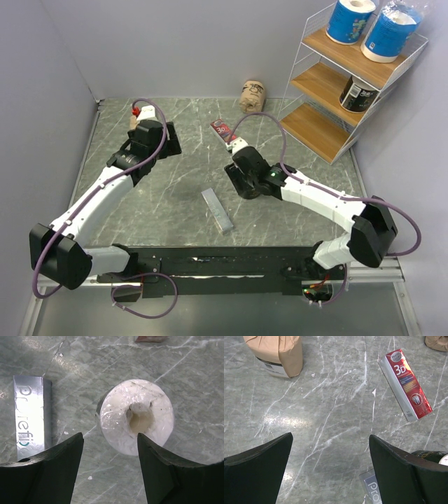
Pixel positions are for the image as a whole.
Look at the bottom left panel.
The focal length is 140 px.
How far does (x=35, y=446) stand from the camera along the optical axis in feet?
0.733

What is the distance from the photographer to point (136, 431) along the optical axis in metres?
0.177

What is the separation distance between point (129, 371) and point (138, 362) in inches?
0.99

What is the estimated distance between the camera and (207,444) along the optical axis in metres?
0.317

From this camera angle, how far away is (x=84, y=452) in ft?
0.904

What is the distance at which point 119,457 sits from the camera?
288 millimetres

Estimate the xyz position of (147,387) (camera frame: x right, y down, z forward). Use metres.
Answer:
(0.041, -0.039, 0.170)

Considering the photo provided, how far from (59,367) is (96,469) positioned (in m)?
0.210

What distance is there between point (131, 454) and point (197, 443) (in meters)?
0.215

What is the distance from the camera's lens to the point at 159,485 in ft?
0.241

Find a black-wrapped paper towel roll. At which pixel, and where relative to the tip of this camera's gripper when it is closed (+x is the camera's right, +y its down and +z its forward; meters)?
(134, 416), offset (0.031, -0.022, 0.027)

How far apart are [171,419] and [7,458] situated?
0.967 feet

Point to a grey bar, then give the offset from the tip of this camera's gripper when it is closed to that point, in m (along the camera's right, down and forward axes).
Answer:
(30, 420), offset (-0.127, -0.017, 0.067)

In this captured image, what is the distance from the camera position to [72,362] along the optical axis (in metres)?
0.248

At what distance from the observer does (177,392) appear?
11.27 inches

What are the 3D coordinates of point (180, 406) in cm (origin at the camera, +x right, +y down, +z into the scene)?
(13.9, -2.8, 29.2)

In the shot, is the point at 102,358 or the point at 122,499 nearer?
the point at 102,358

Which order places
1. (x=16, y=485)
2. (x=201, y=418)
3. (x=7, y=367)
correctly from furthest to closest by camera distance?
1. (x=201, y=418)
2. (x=7, y=367)
3. (x=16, y=485)

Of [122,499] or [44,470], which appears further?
[122,499]
